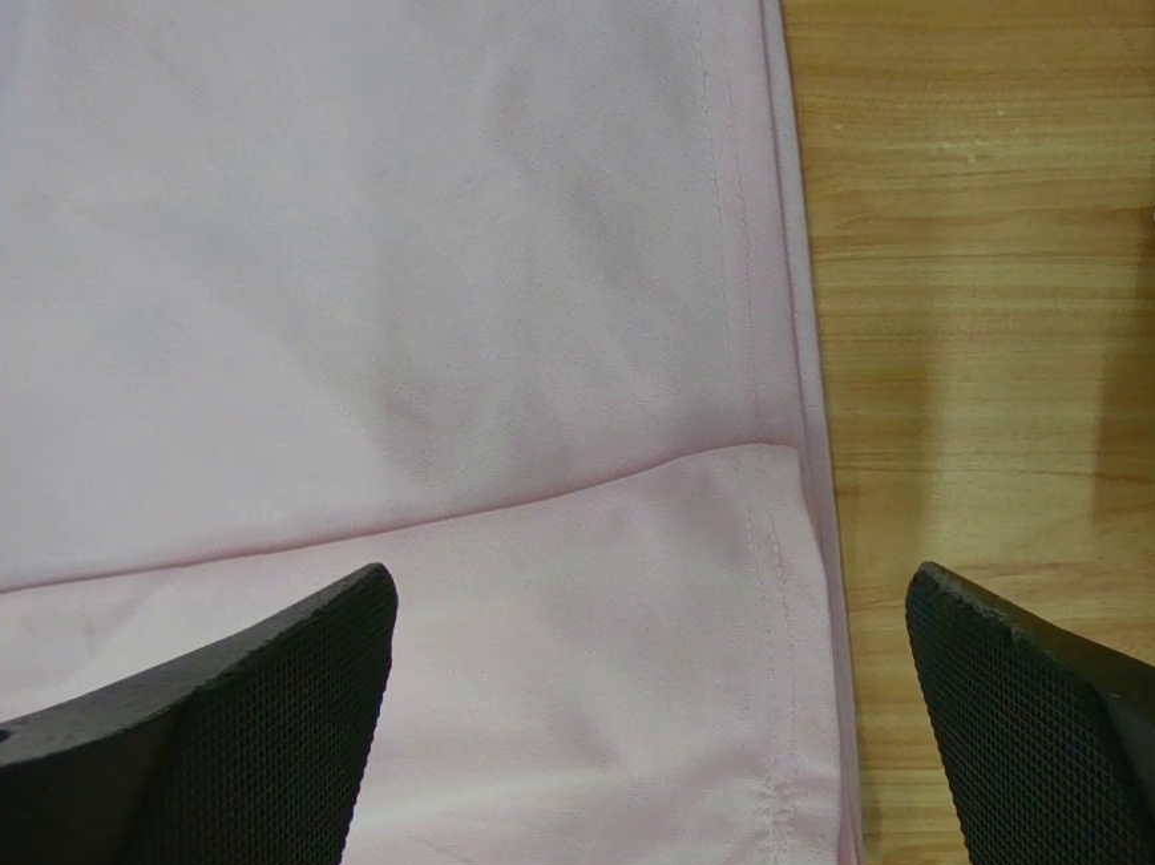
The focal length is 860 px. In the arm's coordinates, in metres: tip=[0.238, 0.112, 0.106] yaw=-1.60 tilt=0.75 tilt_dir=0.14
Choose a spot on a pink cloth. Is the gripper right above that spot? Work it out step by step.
Pink cloth: at (318, 281)
Spot straight below the gripper: (711, 489)
Error right in the picture ≈ -0.115 m
Error up in the picture ≈ 0.060 m
Picture right, in the arm's axes = (cos(yaw), sin(yaw)) = (cos(-1.60), sin(-1.60)) = (-0.029, -1.000)
Picture up, in the arm's axes = (-sin(yaw), cos(yaw)) = (1.000, -0.029)
Move = error right × picture right + error up × picture up = -0.115 × (-0.029, -1.000) + 0.060 × (1.000, -0.029) = (0.063, 0.113) m
Target = tip + move = (0.238, 0.112) + (0.063, 0.113) = (0.301, 0.225) m
Distance to move = √(0.063² + 0.113²) = 0.129 m
Lined up (within 0.02 m)? 0.129 ≥ 0.02, so no
